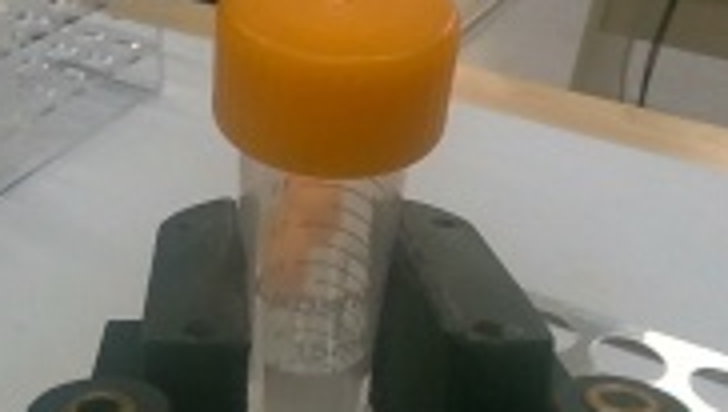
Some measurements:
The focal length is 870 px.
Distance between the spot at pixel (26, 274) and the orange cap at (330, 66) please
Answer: About 319 millimeters, straight-line.
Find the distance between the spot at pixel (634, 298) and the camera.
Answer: I'd say 378 millimeters.
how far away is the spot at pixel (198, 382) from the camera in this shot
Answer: 72 millimeters, roughly.
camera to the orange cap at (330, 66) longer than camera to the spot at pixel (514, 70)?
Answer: No
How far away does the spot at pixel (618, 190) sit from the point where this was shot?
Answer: Somewhere near 452 millimeters.
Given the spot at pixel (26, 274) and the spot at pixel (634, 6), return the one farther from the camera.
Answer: My answer is the spot at pixel (634, 6).
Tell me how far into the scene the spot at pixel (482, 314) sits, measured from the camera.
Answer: About 78 millimeters.
